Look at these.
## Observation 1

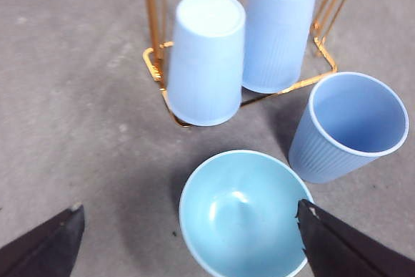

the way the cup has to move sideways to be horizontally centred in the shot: left.
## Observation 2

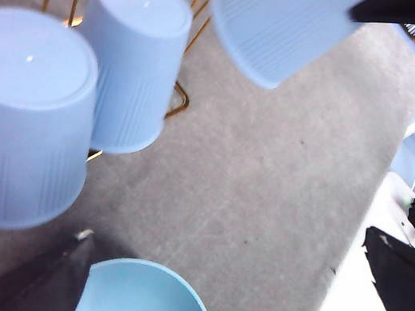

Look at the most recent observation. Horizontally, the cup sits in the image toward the left.
